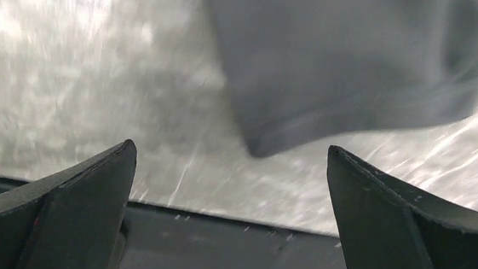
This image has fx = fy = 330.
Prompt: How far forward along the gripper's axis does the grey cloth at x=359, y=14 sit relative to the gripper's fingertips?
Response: Approximately 2.2 in.

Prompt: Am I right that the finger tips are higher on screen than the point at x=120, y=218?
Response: Yes.

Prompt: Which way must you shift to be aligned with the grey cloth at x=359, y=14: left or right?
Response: Right.

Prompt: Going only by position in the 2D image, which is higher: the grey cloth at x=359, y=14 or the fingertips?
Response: The grey cloth at x=359, y=14.

